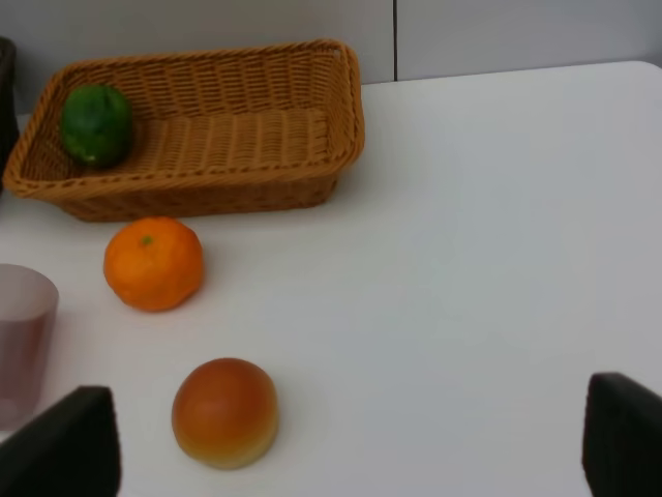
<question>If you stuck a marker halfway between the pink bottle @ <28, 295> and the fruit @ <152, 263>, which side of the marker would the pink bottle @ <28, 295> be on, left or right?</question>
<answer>left</answer>
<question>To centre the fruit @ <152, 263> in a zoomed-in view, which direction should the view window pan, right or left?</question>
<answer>left</answer>
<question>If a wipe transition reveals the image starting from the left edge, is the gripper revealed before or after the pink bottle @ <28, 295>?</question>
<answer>after</answer>
